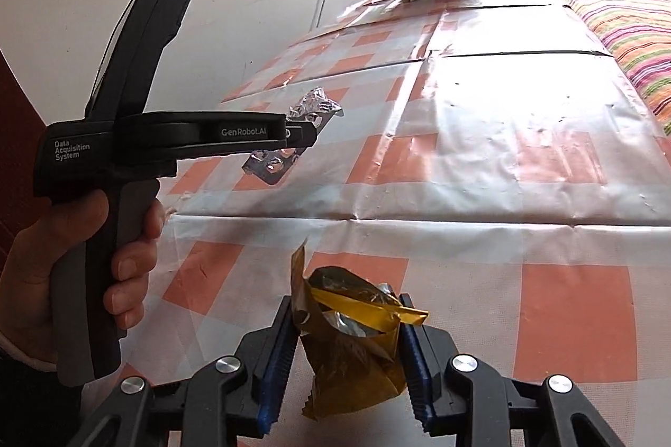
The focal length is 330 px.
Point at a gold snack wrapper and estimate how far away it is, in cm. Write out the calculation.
Location: (347, 320)
Edge pixels: (299, 333), (424, 320)
Span in pixels = √((424 - 299)² + (333 - 320)²) = 126 px
Actual span ≈ 4.1 cm
Depth = focal length · actual span / span in pixels = 330 · 4.1 / 126 = 10.7 cm
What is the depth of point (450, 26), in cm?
40.3
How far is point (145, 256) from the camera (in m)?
0.143
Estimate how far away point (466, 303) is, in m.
0.134
